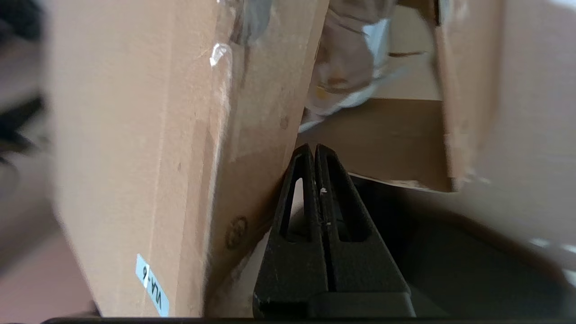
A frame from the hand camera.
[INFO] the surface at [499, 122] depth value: 29.8 cm
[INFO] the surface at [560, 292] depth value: 35.0 cm
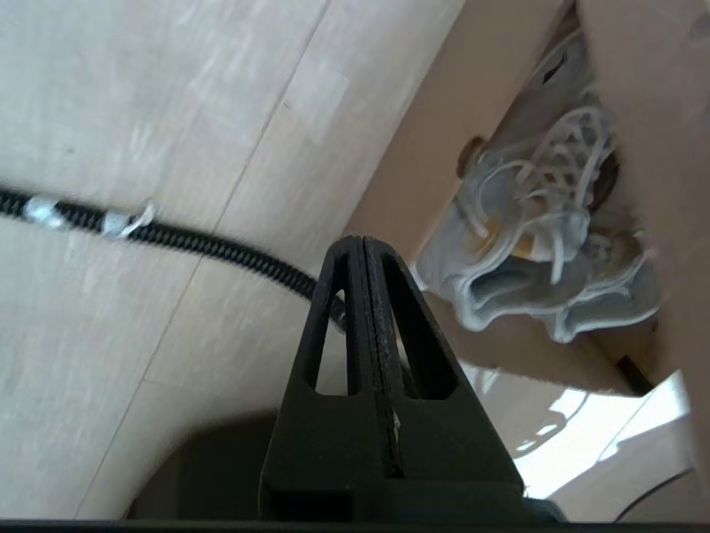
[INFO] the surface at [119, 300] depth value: 45.6 cm
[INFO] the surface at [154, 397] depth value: 54.1 cm
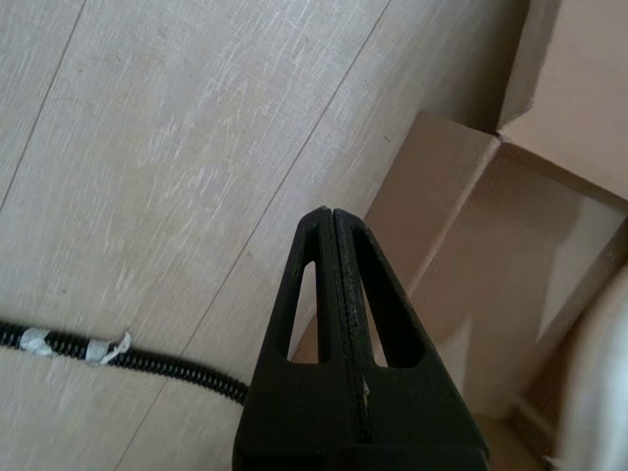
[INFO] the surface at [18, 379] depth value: 45.0 cm
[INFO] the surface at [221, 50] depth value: 37.9 cm
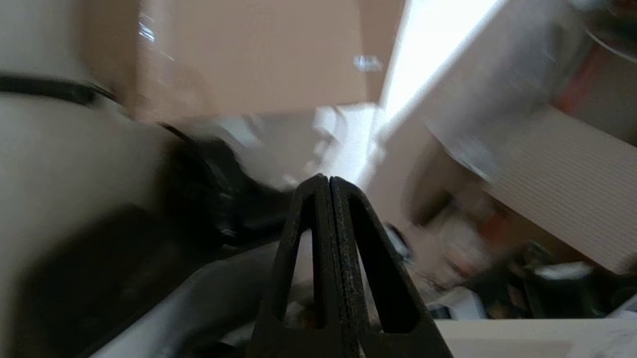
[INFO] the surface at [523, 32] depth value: 113.4 cm
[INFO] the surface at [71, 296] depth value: 49.1 cm
